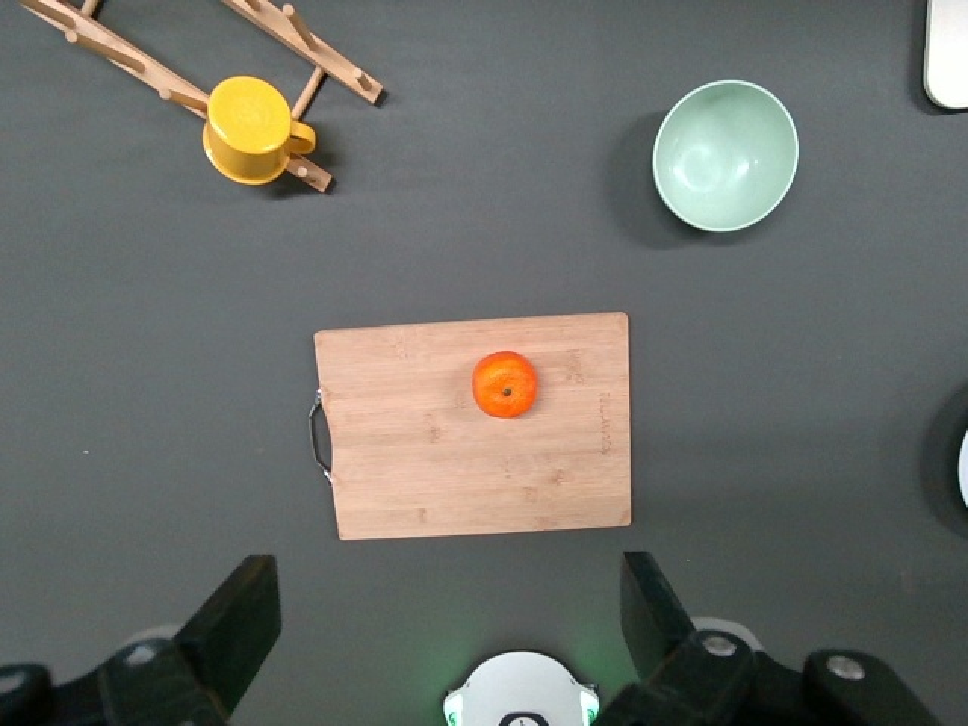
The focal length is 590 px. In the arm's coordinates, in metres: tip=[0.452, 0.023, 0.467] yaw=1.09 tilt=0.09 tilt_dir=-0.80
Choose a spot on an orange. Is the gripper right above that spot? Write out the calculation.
Orange: pixel (505, 377)
Going straight down, the gripper lands at: (489, 359)
Gap right in the image ≈ 0.016 m
Gap up in the image ≈ -0.015 m
Image right, in the arm's axes = (cos(yaw), sin(yaw)) = (cos(1.09), sin(1.09)) = (0.462, 0.887)
Image up, in the arm's axes = (-sin(yaw), cos(yaw)) = (-0.887, 0.462)
Move = gap right × image right + gap up × image up = 0.016 × (0.462, 0.887) + (-0.015) × (-0.887, 0.462) = (0.021, 0.007) m
Target = tip + move = (0.452, 0.023) + (0.021, 0.007) = (0.473, 0.030) m
Distance to move = √(0.021² + 0.007²) = 0.022 m
Lined up (within 0.02 m)? 0.022 ≥ 0.02, so no
